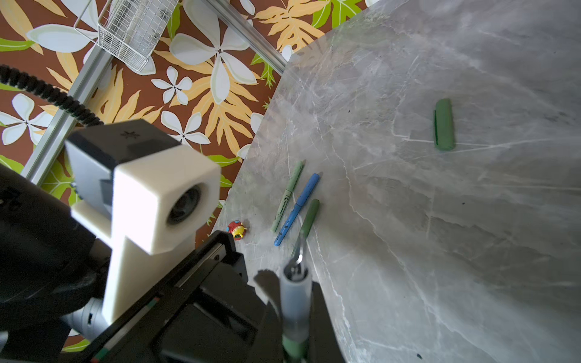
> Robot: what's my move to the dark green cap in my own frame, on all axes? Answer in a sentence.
For the tool tip to get to the dark green cap, move it 16.7 centimeters to the right, 3.9 centimeters up and 15.7 centimeters forward.
